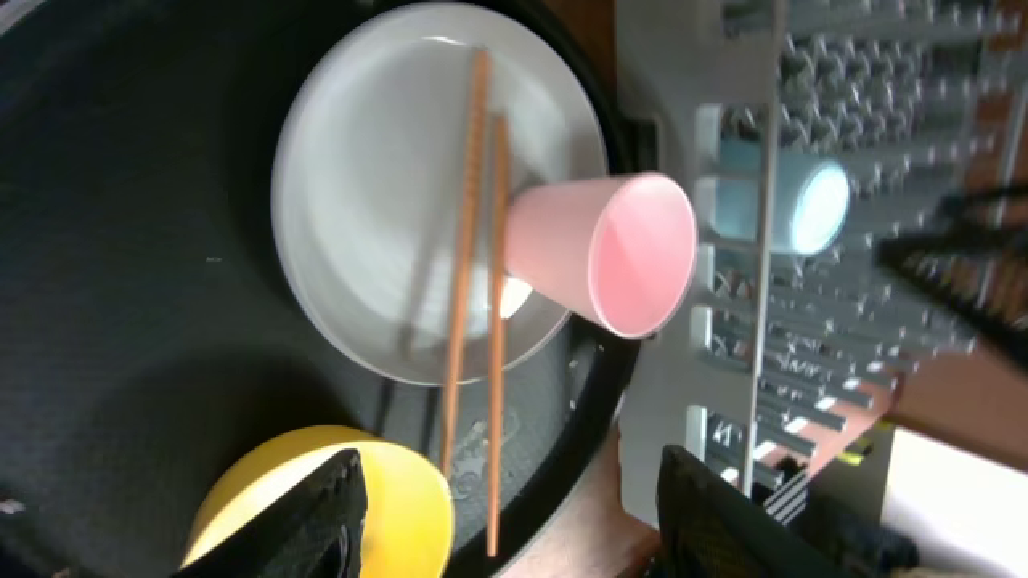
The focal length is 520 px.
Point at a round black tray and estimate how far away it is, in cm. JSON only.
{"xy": [169, 363], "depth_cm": 21.7}
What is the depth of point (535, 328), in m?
0.324
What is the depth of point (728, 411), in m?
0.330
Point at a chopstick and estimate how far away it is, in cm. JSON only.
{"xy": [501, 154], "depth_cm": 28.6}
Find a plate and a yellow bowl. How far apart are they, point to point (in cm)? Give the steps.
Plate: pixel (370, 158), depth ≈ 24.5 cm
Yellow bowl: pixel (408, 522), depth ≈ 27.4 cm
Offset across the image ≈ 18.5 cm
Depth offset = 27.4 - 24.5 = 2.9 cm
Total distance = √(offset across the image² + depth offset²) = √(18.5² + 2.9²) = 18.7 cm
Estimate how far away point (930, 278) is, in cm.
24.5
